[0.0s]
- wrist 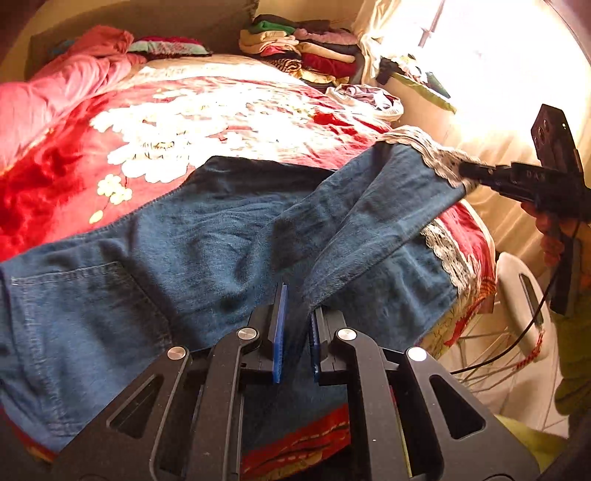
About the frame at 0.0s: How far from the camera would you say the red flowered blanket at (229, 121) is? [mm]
315
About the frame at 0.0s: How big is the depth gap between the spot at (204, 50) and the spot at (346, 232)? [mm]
956
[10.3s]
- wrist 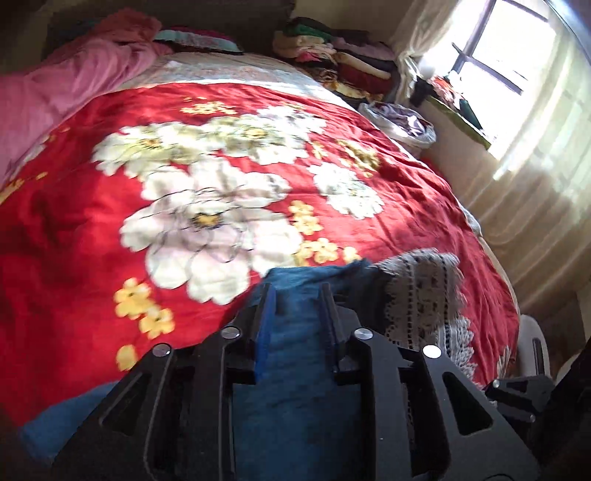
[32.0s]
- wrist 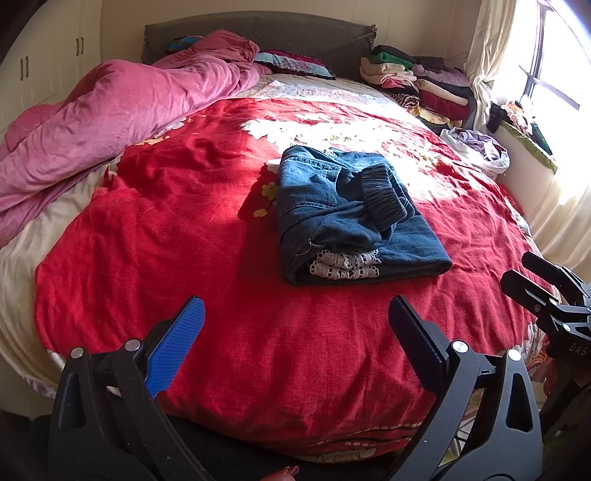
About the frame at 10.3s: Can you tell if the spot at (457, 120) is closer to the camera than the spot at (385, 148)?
No.
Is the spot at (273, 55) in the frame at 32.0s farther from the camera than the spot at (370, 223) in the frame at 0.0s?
Yes.
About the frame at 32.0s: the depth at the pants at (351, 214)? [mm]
199
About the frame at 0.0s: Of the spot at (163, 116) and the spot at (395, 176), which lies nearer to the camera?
spot at (395, 176)
